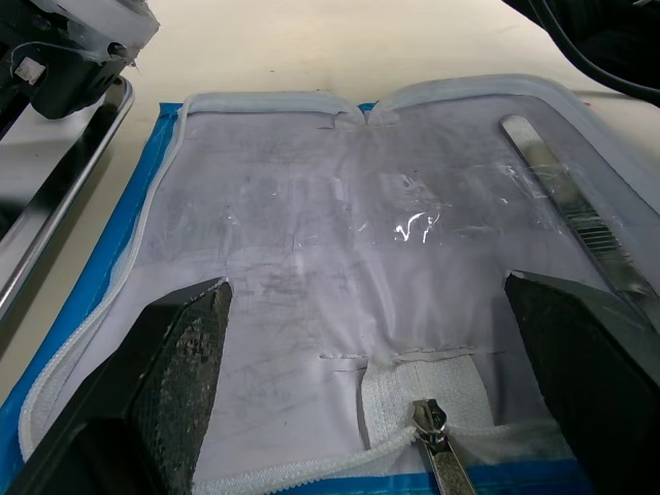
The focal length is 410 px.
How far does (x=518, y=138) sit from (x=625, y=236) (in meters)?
0.059

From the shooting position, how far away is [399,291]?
0.367ft

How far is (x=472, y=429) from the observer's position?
0.083 meters

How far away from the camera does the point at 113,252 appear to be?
0.128 meters

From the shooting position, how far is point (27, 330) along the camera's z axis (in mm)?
109

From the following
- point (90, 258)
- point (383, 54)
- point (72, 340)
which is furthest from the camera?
point (383, 54)

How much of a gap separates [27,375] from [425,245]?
110 mm

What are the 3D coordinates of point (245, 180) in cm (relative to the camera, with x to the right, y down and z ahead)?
(-3.3, -2.4, 15.2)

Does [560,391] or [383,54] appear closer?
[560,391]

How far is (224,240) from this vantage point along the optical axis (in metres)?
0.129

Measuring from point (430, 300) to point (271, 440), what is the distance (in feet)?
0.174

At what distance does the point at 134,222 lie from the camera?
14.0cm

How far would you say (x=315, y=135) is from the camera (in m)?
0.171

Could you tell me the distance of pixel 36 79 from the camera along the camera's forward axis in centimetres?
13.8

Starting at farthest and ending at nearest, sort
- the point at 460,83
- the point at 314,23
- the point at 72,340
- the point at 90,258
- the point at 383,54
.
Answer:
the point at 314,23
the point at 383,54
the point at 460,83
the point at 90,258
the point at 72,340

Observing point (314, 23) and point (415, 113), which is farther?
point (314, 23)

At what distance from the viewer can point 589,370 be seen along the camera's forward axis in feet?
0.217

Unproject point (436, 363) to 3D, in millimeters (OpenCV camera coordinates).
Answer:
(25, 28, 96)

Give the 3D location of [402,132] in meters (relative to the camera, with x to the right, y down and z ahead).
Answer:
(0.029, -0.047, 0.169)

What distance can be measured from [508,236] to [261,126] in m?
0.115

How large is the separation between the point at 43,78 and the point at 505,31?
25.6 centimetres

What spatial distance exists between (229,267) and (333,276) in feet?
0.104
